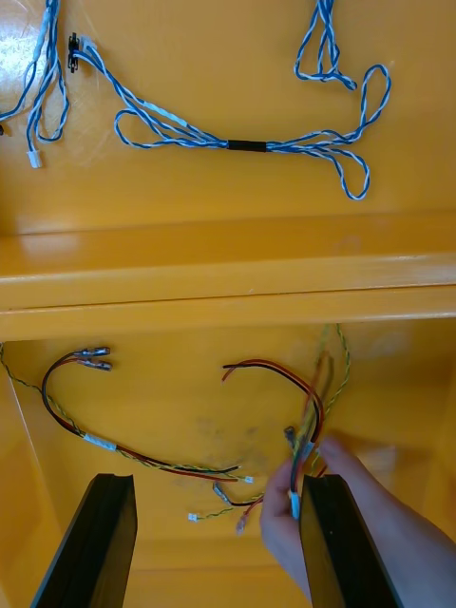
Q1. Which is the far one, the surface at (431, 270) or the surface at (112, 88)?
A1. surface at (112, 88)

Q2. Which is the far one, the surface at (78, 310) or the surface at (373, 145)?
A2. surface at (373, 145)

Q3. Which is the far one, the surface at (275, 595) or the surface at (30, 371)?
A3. surface at (275, 595)

